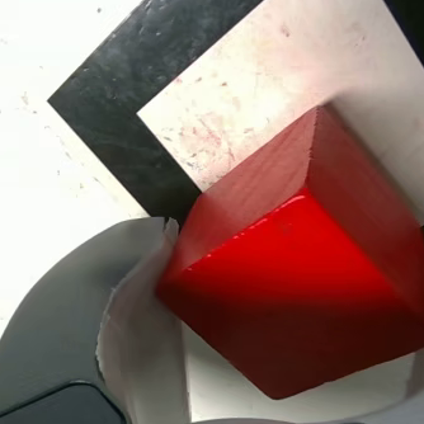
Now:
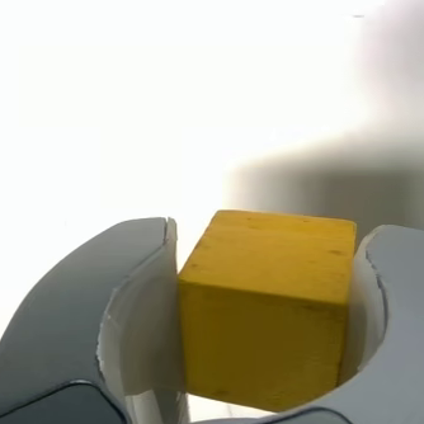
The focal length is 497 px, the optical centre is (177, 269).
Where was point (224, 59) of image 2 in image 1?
out of view
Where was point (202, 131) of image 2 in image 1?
out of view
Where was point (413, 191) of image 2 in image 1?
out of view
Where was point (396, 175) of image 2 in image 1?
out of view
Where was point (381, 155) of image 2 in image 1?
out of view
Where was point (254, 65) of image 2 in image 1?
out of view
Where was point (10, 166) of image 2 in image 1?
out of view
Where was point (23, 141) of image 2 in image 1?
out of view
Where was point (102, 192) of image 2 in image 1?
out of view
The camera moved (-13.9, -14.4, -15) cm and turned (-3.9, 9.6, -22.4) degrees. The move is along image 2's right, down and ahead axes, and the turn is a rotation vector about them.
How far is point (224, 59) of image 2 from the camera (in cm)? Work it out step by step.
Same point in image 1: out of view, so can't triangulate
Depth: about 20.7 cm
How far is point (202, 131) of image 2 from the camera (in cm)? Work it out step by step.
Same point in image 1: out of view, so can't triangulate
Depth: about 22.6 cm
